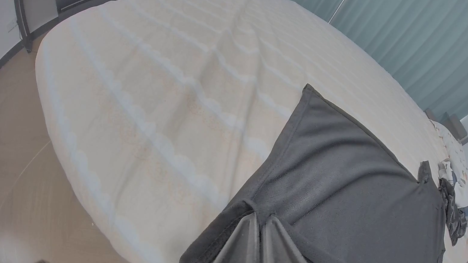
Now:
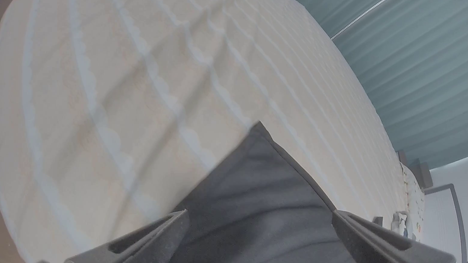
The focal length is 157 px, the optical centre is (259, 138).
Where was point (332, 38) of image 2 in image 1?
[329, 21]
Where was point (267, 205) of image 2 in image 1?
[336, 139]
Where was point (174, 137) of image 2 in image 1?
[255, 99]
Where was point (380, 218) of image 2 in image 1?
[426, 163]
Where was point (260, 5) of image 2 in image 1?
[263, 9]
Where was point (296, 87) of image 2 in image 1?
[320, 62]
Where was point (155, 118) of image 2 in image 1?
[238, 88]
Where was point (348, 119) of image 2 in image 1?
[369, 82]
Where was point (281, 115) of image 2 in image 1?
[318, 82]
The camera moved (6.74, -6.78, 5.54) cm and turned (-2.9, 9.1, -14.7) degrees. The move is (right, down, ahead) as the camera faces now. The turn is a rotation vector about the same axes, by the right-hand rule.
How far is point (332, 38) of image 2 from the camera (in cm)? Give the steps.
In image 1: (329, 21)
Lens distortion: too large to triangulate
Depth by eye ≈ 118.7 cm
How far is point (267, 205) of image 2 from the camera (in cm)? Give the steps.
In image 1: (336, 139)
Lens distortion: small
Without the rotation = (336, 139) rotated by (2.9, -9.1, 14.7) degrees = (306, 147)
Disparity in y = 147 − 205 = -58 px
Pixels from centre = 147 − 138 = 9 px
Depth = (focal length × move down − pixels from centre × move ahead) / disparity = (157 × (-6.78) − 9 × 5.54) / (-58) = (-1064.46 − 49.86) / (-58) = -1114.32 / (-58) = 19.2 cm
